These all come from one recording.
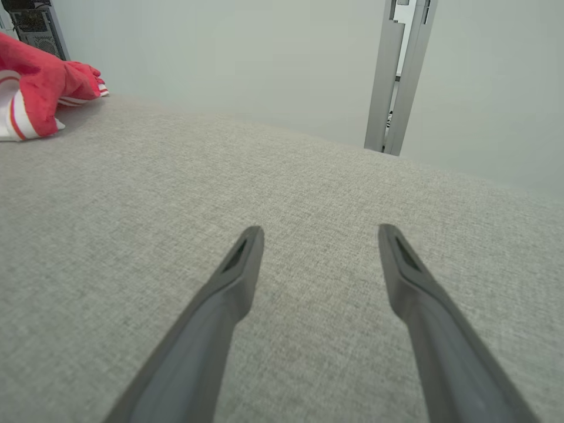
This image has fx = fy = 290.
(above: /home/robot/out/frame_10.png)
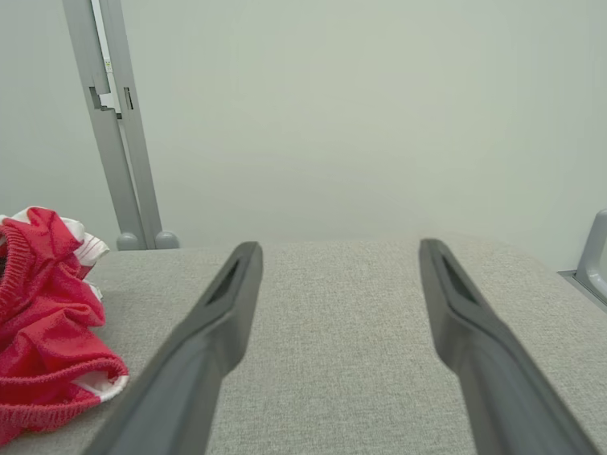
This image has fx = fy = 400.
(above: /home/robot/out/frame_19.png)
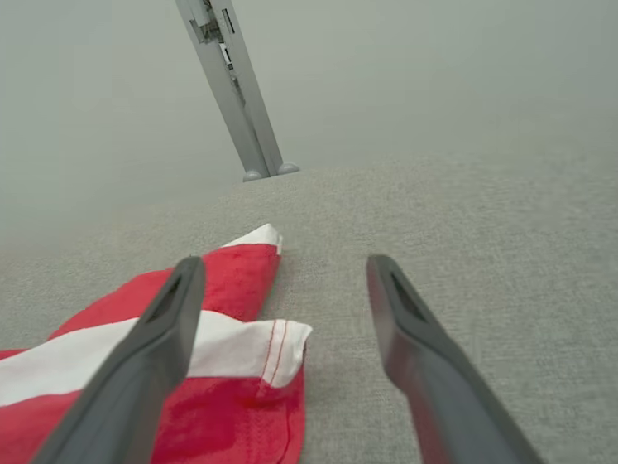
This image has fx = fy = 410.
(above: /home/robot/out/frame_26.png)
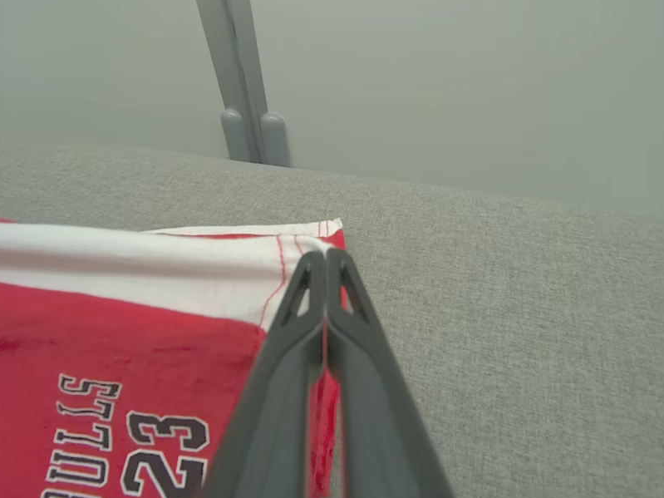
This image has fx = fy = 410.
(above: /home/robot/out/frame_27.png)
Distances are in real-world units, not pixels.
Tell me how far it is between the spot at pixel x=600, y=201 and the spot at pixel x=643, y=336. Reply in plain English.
Estimated: 0.451 m.

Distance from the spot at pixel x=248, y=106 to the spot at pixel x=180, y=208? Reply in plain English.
~0.388 m

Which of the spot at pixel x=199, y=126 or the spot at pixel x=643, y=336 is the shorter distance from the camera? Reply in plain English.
the spot at pixel x=643, y=336

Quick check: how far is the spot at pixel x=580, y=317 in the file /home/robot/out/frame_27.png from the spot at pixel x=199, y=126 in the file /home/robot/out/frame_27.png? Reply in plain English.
~0.634 m

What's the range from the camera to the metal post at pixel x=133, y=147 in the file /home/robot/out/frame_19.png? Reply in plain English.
Close to 0.699 m.

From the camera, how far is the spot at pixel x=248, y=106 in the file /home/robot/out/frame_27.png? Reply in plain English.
The spot at pixel x=248, y=106 in the file /home/robot/out/frame_27.png sits about 0.638 m away.

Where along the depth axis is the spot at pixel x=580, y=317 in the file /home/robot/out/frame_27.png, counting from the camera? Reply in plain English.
I'd say 0.239 m.

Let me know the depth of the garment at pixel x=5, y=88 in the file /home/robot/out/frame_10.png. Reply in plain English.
That's 0.273 m.

